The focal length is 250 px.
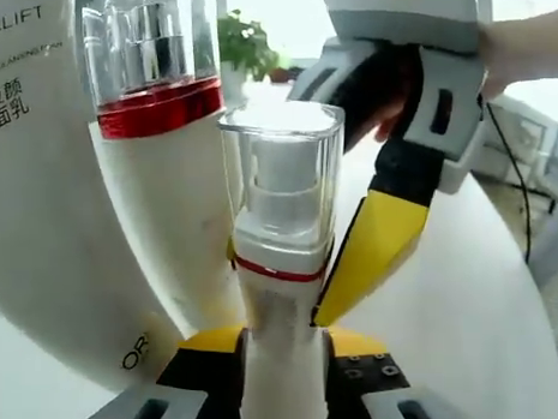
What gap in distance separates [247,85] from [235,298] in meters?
0.940

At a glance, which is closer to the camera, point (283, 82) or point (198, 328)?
point (198, 328)

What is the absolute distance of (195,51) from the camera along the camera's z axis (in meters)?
0.068

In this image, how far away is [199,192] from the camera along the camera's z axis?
8.1 cm

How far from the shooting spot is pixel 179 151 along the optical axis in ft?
0.231

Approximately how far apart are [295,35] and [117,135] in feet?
7.640

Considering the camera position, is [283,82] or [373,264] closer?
[373,264]

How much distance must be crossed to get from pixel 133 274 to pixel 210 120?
0.179ft

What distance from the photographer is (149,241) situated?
82 millimetres

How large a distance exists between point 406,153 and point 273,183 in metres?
0.051

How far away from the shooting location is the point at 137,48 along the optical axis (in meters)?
0.054

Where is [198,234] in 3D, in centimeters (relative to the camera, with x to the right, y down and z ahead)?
(-2.9, 0.9, 8.8)

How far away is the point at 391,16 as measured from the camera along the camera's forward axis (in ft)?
0.265

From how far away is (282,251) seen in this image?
0.069 meters

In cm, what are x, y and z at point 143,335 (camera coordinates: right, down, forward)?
(-4.7, 4.3, 7.1)

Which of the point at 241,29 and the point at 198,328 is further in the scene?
the point at 241,29

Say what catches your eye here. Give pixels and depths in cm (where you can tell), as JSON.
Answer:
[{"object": "slim white pump bottle", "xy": [281, 241], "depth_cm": 6.9}, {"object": "red band", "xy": [157, 109]}]

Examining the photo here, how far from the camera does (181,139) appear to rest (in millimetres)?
69
